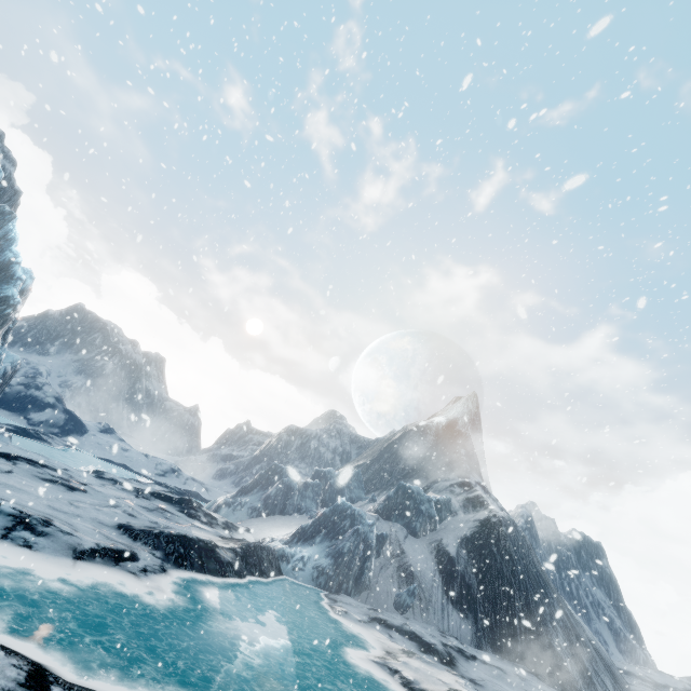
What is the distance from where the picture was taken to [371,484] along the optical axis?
48844 mm

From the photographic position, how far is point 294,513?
126ft

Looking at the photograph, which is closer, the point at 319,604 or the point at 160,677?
the point at 160,677

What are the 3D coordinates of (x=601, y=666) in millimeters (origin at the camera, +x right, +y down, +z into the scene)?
(19645, 24608, 26469)

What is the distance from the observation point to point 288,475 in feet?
137

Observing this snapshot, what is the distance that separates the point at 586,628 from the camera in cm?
3397

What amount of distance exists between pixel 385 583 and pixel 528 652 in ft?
34.7

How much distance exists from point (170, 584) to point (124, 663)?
18.1 feet

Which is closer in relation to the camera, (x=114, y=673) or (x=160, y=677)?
(x=114, y=673)

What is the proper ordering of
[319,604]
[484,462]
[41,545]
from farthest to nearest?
[484,462]
[319,604]
[41,545]

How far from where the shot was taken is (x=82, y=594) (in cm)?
916

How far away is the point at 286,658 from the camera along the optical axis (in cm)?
1096

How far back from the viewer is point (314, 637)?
14086 millimetres

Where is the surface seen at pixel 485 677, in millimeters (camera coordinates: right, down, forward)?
(7196, 17087, 17781)

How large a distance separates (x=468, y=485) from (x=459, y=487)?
1.14 meters

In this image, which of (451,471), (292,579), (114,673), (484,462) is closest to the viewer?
(114,673)

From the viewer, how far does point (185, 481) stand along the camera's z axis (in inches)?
2194

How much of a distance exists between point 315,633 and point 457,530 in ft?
74.2

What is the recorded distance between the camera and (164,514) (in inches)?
901

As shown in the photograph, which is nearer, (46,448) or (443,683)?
(443,683)

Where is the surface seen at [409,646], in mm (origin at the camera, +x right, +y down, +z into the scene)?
(3202, 14986, 17219)

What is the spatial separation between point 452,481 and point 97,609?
41992 millimetres

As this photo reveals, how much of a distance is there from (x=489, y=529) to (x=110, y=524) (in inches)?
1202
